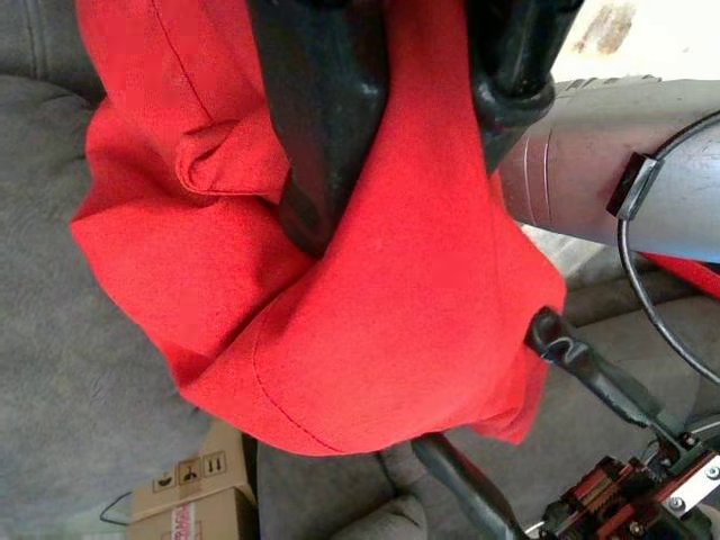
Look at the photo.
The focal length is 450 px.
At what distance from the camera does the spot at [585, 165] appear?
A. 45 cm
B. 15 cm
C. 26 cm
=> C. 26 cm
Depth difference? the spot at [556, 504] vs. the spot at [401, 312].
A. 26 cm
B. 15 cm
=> B. 15 cm
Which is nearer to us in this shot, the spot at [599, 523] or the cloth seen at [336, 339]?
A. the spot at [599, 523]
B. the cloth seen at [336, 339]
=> B. the cloth seen at [336, 339]
